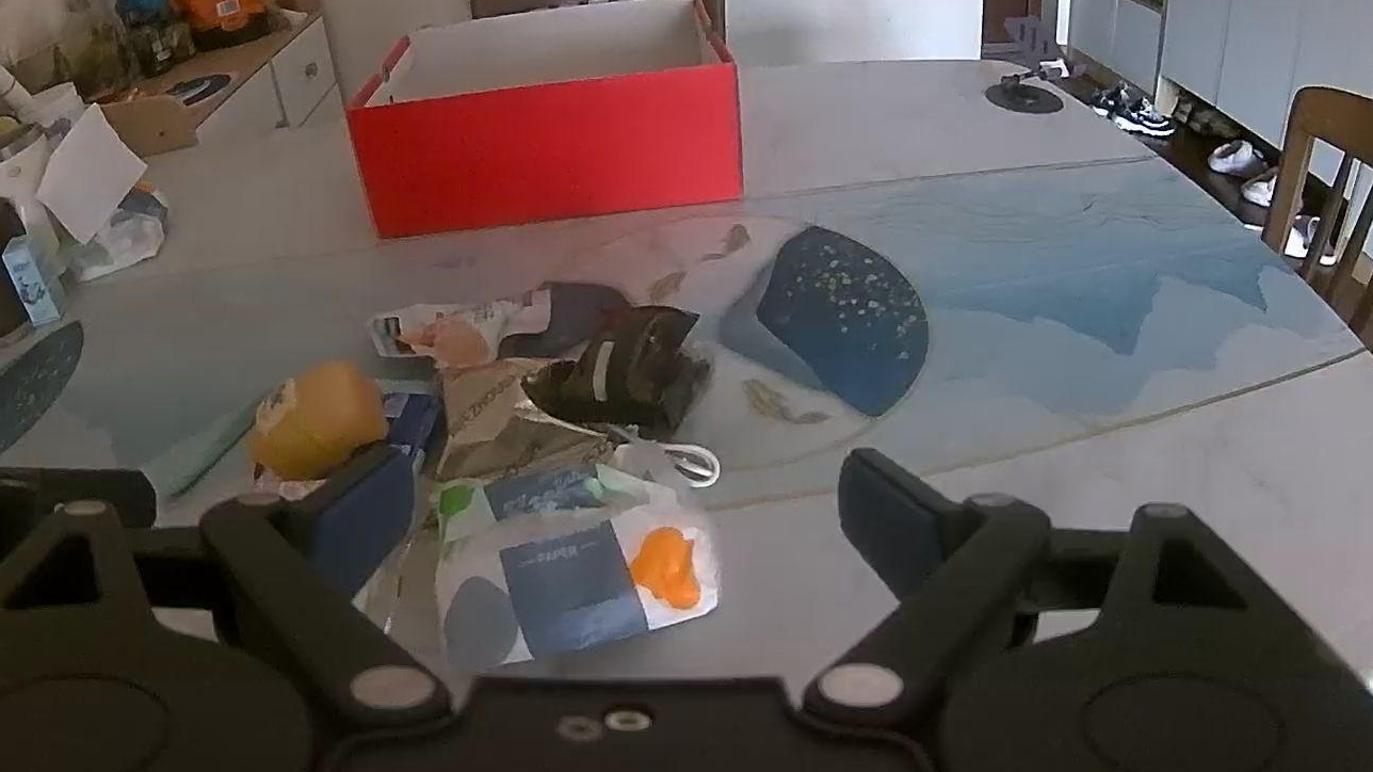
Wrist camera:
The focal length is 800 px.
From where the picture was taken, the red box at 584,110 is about 54 centimetres away.
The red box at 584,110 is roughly 28 centimetres across.
